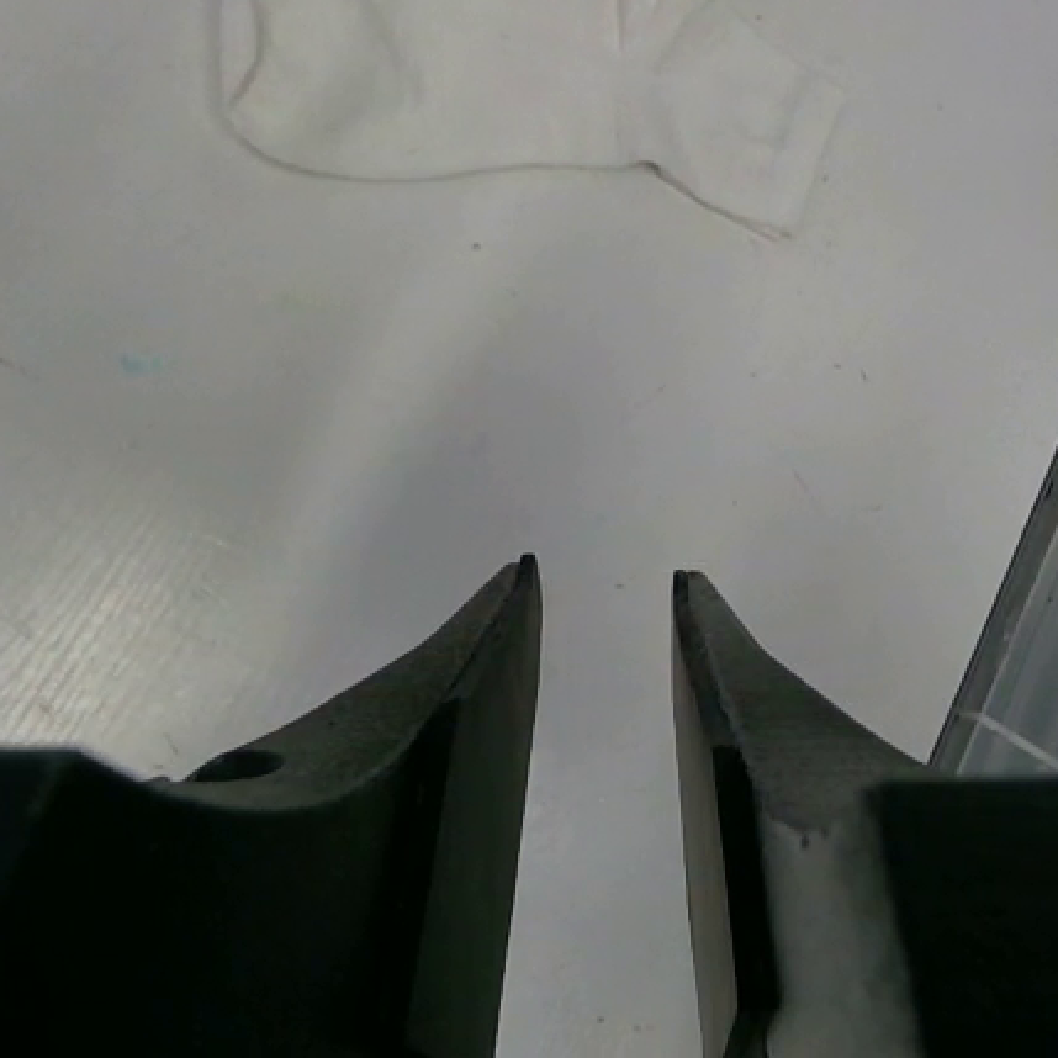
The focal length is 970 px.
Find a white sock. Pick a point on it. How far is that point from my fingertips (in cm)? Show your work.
Where the fingertips would meet: pixel (604, 587), depth ≈ 14.9 cm
White sock: pixel (395, 60), depth ≈ 36.1 cm
Forward = object depth − fingertip depth = 36.1 − 14.9 = 21.2 cm
Right of the fingertips ≈ -8.7 cm
Down from the fingertips ≈ -17.3 cm
Straight-line distance = √(forward² + right² + down²) = √(21.2² + (-8.7)² + (-17.3)²) = 28.7 cm
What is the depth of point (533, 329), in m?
0.378
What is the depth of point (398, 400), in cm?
35.5
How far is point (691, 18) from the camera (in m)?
0.410
